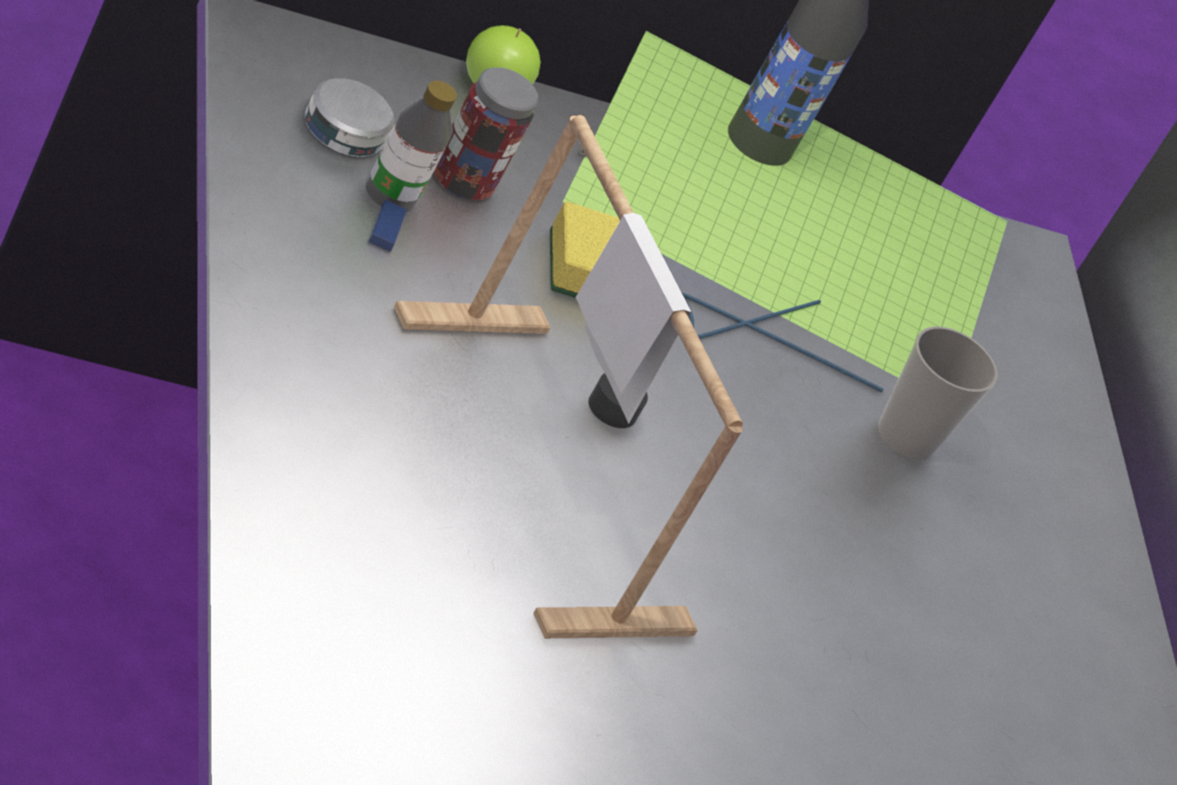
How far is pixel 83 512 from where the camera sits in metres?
4.546

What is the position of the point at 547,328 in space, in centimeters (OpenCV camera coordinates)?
(-4.0, -6.2, 374.7)

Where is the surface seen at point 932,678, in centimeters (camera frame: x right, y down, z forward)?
(32.3, 26.9, 362.0)

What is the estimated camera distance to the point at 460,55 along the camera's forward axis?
4456 millimetres

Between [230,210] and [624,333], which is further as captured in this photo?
[230,210]

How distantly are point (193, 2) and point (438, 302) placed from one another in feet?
2.692

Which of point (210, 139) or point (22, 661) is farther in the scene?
point (22, 661)

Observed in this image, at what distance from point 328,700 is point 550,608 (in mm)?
267

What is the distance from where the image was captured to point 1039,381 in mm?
4035

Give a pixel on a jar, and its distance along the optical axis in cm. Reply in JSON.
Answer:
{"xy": [486, 133], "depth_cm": 379.6}

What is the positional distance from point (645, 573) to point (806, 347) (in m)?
0.545

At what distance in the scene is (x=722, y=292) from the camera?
3.920 meters

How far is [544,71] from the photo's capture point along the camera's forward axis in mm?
4481

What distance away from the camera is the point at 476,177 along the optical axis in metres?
3.832

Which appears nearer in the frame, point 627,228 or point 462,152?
point 627,228

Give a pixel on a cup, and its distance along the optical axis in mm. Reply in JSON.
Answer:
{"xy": [935, 391], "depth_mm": 3781}

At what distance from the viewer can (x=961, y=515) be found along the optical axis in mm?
3818

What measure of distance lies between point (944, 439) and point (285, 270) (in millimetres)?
688

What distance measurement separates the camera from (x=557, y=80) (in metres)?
4.492
